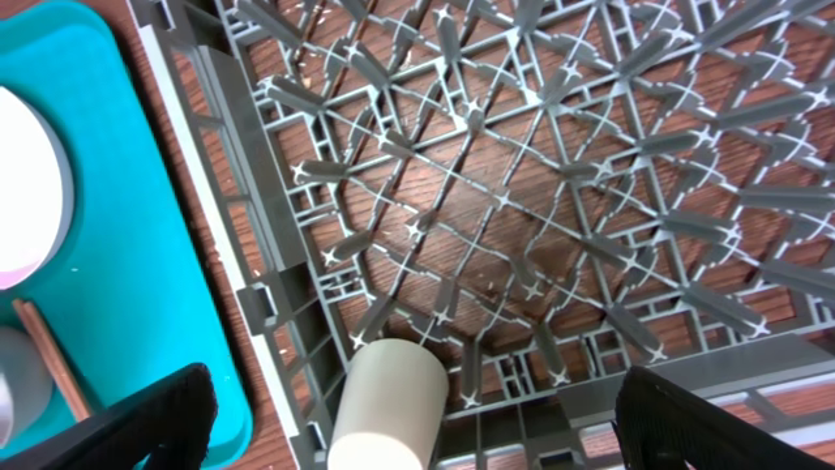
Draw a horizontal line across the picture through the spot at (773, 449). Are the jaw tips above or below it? above
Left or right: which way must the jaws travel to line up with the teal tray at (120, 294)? left
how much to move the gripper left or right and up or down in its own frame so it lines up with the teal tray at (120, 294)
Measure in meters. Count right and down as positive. -0.262, 0.133
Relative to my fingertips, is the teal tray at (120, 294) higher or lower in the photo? higher
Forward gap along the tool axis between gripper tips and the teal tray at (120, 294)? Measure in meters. 0.243
